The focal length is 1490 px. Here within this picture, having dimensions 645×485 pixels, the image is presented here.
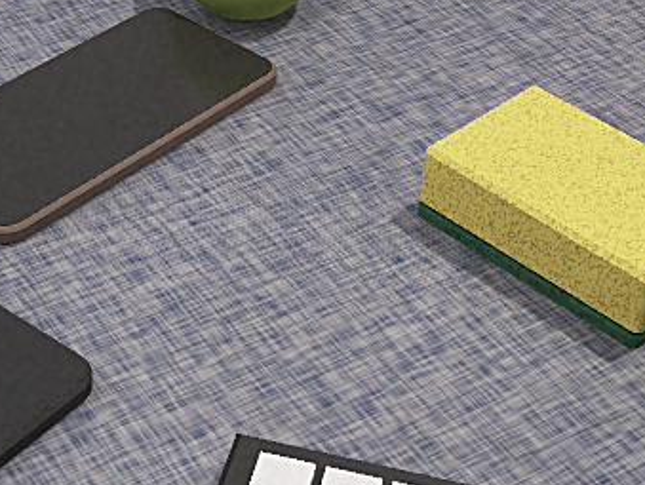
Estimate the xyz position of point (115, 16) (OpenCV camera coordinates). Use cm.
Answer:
(-8.7, -9.5, 62.4)

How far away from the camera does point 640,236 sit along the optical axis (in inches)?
19.03

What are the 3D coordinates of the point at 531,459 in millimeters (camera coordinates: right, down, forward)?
(62, 65, 447)

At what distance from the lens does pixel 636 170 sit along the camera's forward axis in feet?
1.677

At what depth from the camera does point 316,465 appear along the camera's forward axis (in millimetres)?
420

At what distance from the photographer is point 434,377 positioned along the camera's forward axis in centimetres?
47.1

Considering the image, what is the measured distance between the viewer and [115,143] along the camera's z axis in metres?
0.541

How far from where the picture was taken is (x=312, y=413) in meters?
0.455

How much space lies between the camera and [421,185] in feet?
1.721

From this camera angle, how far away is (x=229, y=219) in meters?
0.525

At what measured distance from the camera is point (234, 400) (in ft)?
1.499
